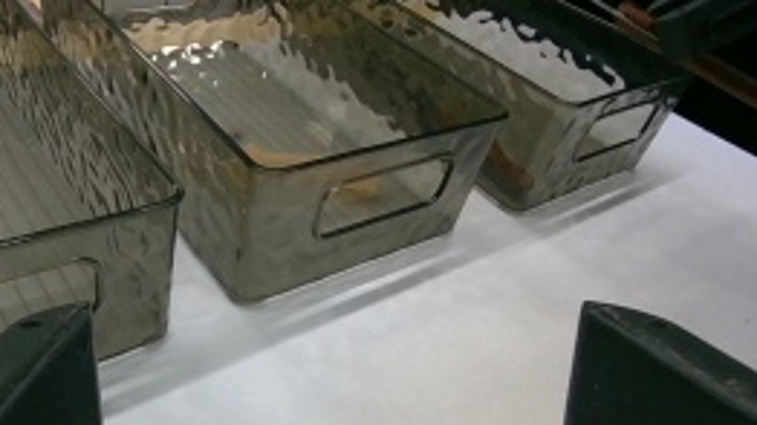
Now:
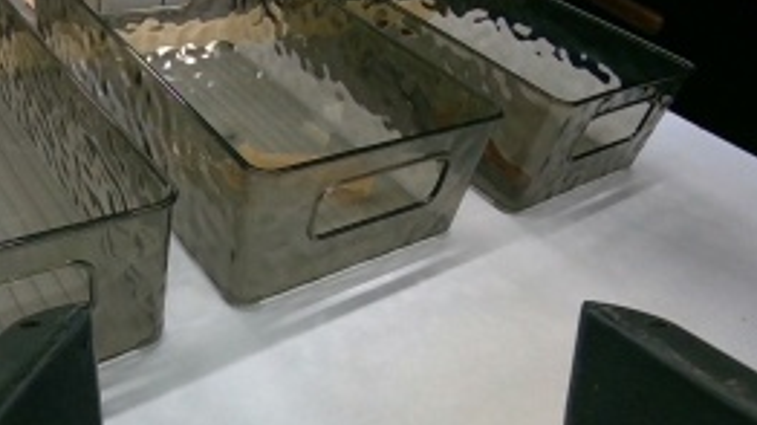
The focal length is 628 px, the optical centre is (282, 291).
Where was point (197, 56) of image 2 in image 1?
[203, 56]
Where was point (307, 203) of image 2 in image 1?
[313, 202]
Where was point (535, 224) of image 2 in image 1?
[539, 224]
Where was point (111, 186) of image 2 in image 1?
[116, 184]
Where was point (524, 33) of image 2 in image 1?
[528, 34]
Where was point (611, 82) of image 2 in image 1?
[615, 84]
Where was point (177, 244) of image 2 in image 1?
[182, 242]
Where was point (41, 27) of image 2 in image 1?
[48, 26]
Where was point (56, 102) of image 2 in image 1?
[62, 100]
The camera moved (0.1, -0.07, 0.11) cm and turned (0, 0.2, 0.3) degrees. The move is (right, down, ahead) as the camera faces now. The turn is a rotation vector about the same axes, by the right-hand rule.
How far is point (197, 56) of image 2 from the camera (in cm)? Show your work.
In image 1: (203, 56)
Lens distortion: small
Corrected for the turn = (203, 56) rotated by (0, -0.2, -0.3) degrees = (200, 56)
Shift in x = 200 - 197 = 3 px, too small to triangulate
Depth by eye ≈ 47.2 cm
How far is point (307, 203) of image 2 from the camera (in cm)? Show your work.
In image 1: (313, 202)
Lens distortion: small
Corrected for the turn = (313, 202) rotated by (0, -0.2, -0.3) degrees = (310, 202)
Shift in x = 310 - 307 = 3 px, too small to triangulate
Depth by eye ≈ 26.5 cm
